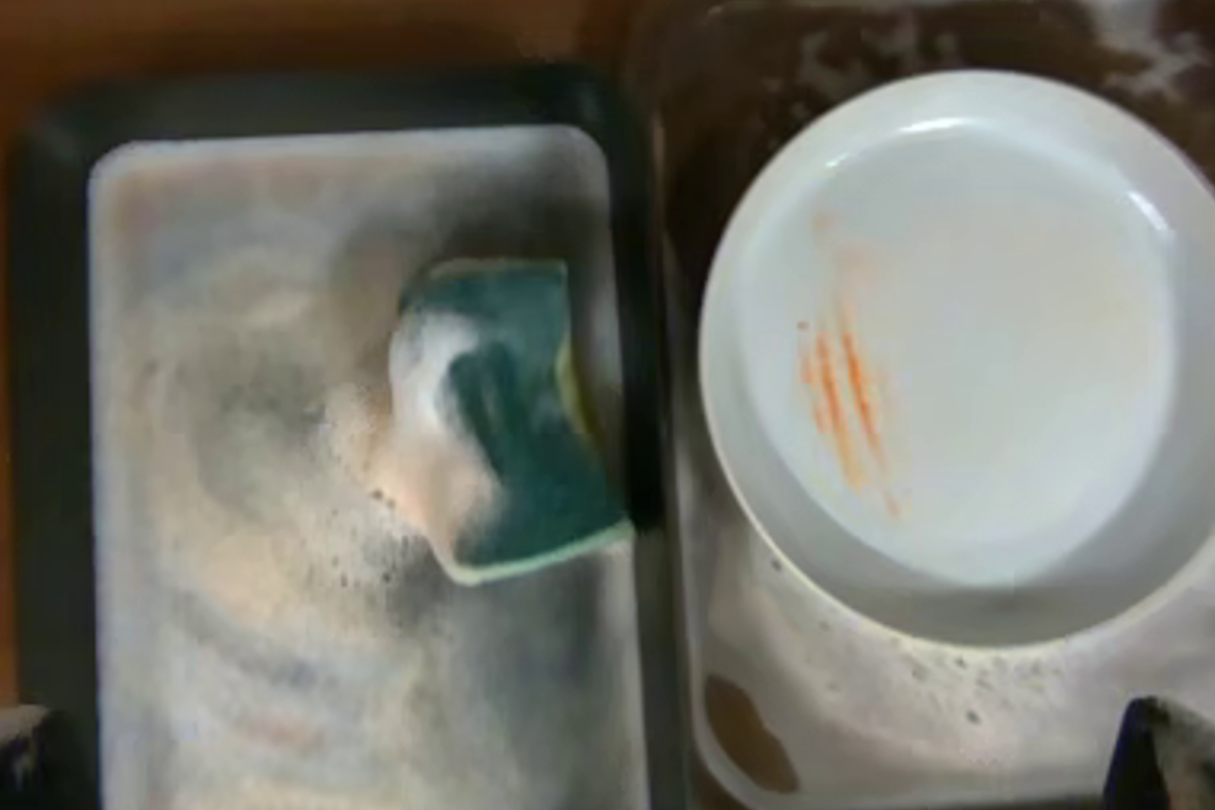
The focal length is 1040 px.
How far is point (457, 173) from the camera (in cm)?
34.2
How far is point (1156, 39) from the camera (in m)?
0.361
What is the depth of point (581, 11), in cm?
35.3
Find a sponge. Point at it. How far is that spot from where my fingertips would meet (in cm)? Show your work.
Where the fingertips would meet: pixel (596, 765), depth ≈ 9.5 cm
Sponge: pixel (502, 489), depth ≈ 30.8 cm
Forward = object depth - fingertip depth = 30.8 - 9.5 = 21.3 cm
Right of the fingertips ≈ -3.0 cm
Down from the fingertips ≈ -0.7 cm
Distance = √(forward² + right² + down²) = √(21.3² + (-3.0)² + (-0.7)²) = 21.5 cm
